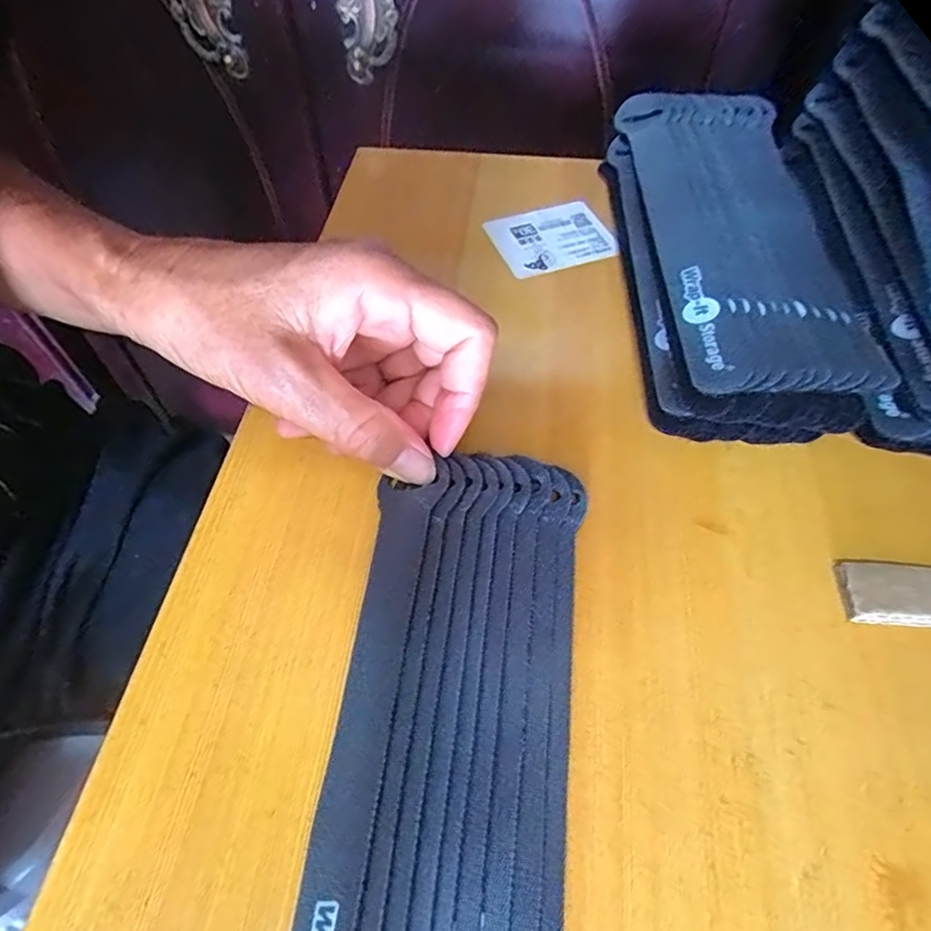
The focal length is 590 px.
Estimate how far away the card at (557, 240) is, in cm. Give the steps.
Endpoints: (498, 252), (605, 226)
Physical span ≈ 5.8 cm
Span in pixels = √((605 − 498)² + (252 − 226)²) = 110 px
Depth = focal length × physical span / span in pixels = 590 × 5.8 / 110 = 31.1 cm
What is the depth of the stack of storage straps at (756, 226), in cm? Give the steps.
Endpoints: (709, 94), (798, 393)
Physical span ≈ 14.2 cm
Span in pixels = √((798 − 709)² + (393 − 94)²) = 312 px
Depth = focal length × physical span / span in pixels = 590 × 14.2 / 312 = 26.9 cm
